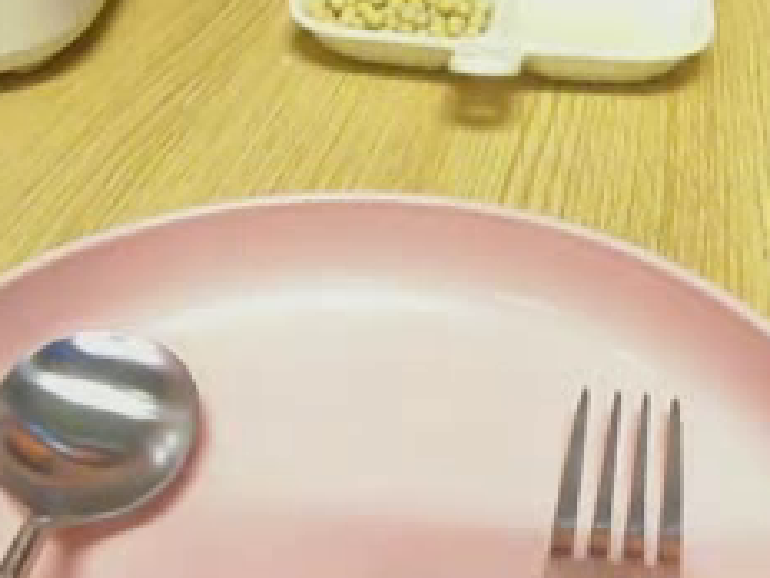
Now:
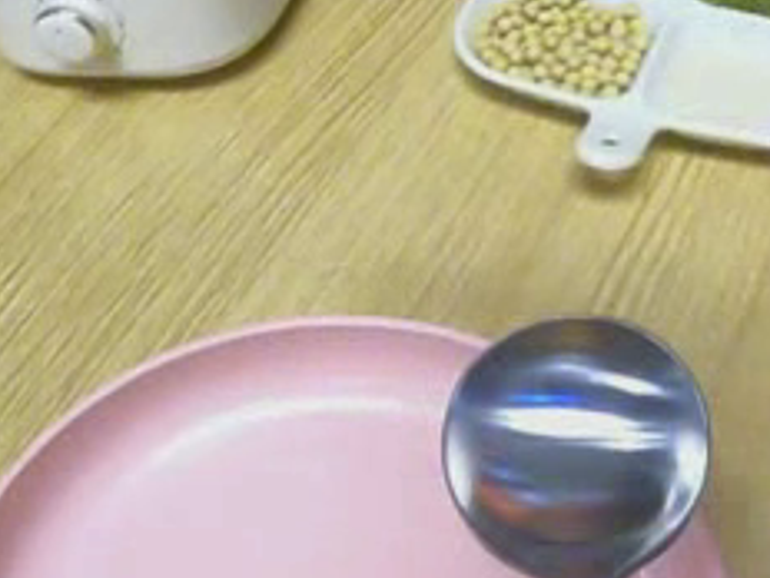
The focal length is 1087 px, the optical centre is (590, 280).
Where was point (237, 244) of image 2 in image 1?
[75, 203]
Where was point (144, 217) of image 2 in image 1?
out of view
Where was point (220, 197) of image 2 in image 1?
[48, 168]
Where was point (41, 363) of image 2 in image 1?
out of view
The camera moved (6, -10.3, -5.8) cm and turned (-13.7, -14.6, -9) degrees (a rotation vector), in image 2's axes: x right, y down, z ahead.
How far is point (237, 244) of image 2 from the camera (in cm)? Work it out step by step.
Match in image 1: (75, 203)
Lens distortion: too large to triangulate
Depth ≈ 36.8 cm
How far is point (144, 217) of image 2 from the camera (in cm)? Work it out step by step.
Match in image 1: out of view, so can't triangulate
Depth ≈ 37.6 cm
